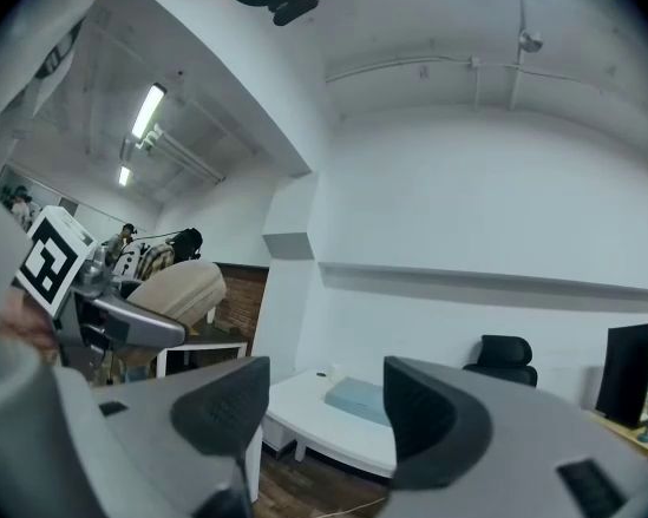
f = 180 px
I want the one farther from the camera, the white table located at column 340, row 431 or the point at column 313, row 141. The point at column 313, row 141 is the more distant one.
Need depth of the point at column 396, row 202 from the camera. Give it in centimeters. Around 109 cm.
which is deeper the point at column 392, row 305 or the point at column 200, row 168 The point at column 200, row 168 is farther.
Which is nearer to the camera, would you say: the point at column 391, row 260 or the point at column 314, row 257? The point at column 391, row 260, I think.
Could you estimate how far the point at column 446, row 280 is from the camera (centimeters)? 95 cm from the camera.
